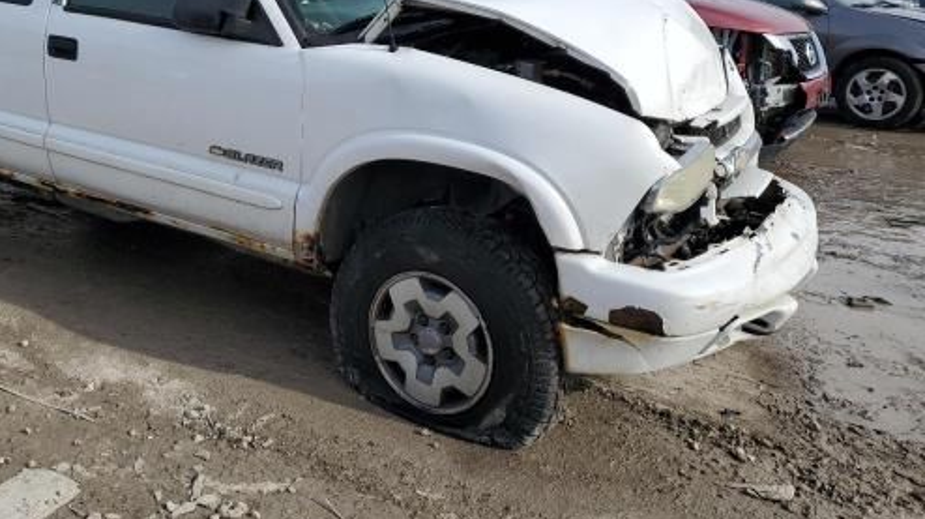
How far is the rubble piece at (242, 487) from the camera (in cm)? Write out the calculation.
Opposite edges: (204, 487), (292, 487)
Real size ≈ 25.9 cm
Apparent size = 292 - 204 = 88 px
Focal length ≈ 980 px
Depth = focal length × real size / apparent size = 980 × 25.9 / 88 = 288.4 cm
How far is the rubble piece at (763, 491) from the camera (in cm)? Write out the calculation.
Opposite edges: (732, 487), (795, 488)
Real size ≈ 18.9 cm
Apparent size = √((795 - 732)² + (488 - 487)²) = 63 px
Depth = focal length × real size / apparent size = 980 × 18.9 / 63 = 294.0 cm
